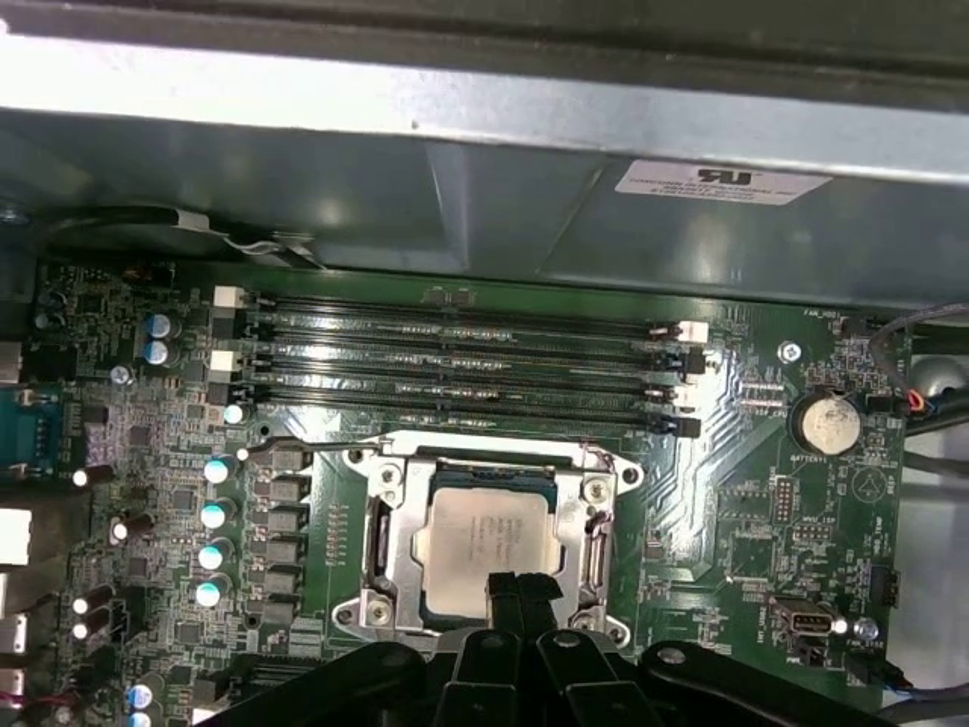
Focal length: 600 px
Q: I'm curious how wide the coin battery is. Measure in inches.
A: 0.9
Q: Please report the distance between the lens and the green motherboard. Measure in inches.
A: 8.2
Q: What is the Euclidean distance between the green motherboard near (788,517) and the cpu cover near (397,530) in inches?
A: 5.3
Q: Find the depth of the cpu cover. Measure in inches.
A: 7.9
